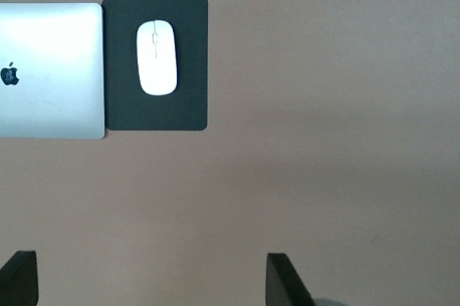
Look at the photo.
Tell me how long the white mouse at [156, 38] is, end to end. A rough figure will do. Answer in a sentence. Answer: The overall length of the white mouse at [156, 38] works out to 11cm.
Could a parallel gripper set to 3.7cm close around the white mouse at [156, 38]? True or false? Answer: false
